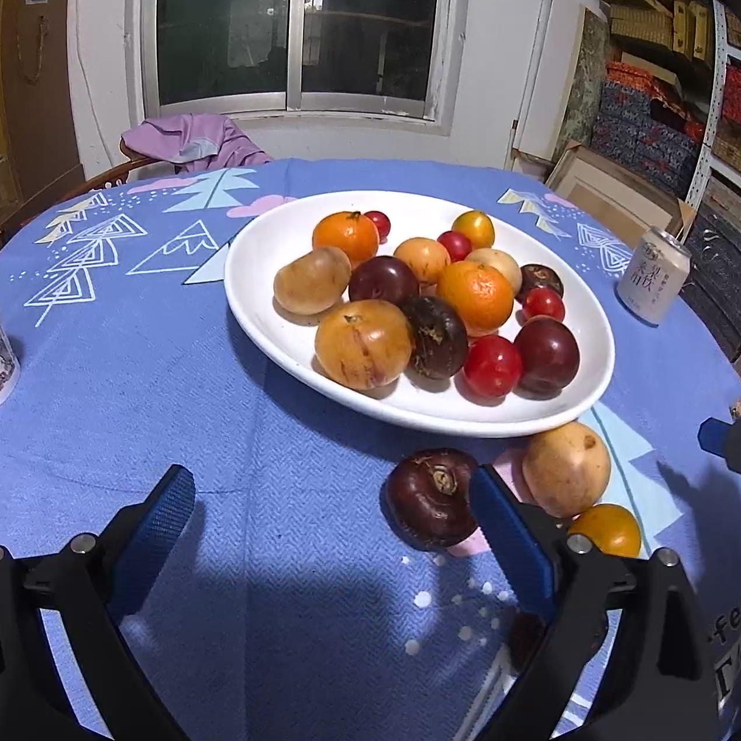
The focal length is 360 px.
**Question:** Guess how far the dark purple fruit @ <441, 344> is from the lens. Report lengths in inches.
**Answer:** Roughly 6.1 in.

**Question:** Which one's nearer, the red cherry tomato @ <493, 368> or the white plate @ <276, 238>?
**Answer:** The red cherry tomato.

